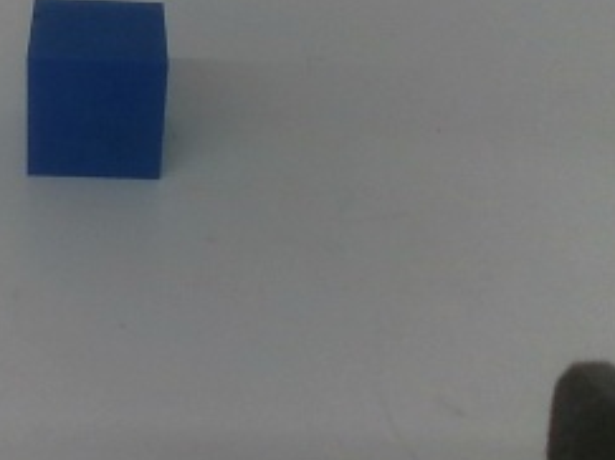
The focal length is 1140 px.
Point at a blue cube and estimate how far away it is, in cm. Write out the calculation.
Location: (97, 89)
Edge pixels: (93, 178), (100, 1)
Span in pixels = √((100 - 93)² + (178 - 1)²) = 177 px
True span ≈ 7.0 cm
Depth = focal length · true span / span in pixels = 1140 · 7.0 / 177 = 45.1 cm
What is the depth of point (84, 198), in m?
0.428
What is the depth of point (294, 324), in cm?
37.3
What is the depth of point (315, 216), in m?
0.426
